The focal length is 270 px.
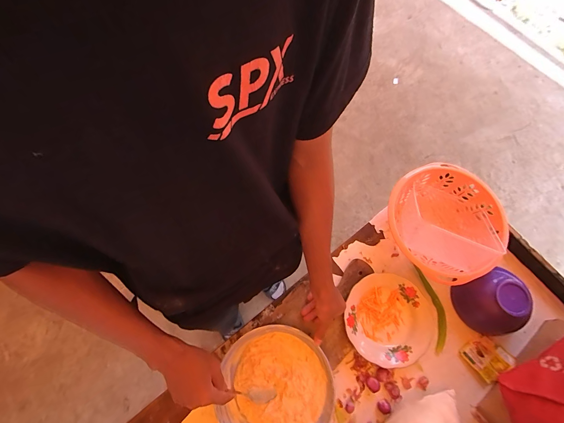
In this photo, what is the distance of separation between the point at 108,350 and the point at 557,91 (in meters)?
2.685

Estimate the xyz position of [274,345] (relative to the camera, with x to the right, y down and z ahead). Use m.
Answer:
(-0.016, 0.271, 0.554)

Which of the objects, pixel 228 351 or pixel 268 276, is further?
pixel 228 351

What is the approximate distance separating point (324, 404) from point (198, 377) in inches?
10.15

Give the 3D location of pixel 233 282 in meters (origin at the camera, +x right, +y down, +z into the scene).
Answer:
(-0.071, 0.104, 0.400)

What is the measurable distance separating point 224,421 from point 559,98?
7.353ft

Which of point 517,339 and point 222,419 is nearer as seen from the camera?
point 222,419

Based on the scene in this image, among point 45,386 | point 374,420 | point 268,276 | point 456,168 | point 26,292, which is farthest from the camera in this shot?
point 45,386

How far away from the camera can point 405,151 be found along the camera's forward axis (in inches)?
59.80

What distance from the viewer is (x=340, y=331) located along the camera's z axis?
0.567 meters

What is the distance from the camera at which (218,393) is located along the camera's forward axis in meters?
0.440

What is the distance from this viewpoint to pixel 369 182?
1.514m

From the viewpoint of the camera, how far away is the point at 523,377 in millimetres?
461

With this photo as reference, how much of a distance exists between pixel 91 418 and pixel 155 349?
44.70 inches

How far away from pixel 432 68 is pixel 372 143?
0.615m

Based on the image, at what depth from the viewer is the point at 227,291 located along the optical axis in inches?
16.24

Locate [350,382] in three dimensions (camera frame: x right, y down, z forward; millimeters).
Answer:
(141, 353, 560)

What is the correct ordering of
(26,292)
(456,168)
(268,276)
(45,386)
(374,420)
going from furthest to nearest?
(45,386) → (456,168) → (374,420) → (268,276) → (26,292)

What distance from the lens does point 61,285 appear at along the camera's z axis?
0.341 m

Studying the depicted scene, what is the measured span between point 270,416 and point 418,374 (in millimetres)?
315

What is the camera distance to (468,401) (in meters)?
0.547

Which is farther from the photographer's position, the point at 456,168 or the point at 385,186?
the point at 385,186

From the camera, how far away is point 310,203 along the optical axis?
39.0 centimetres
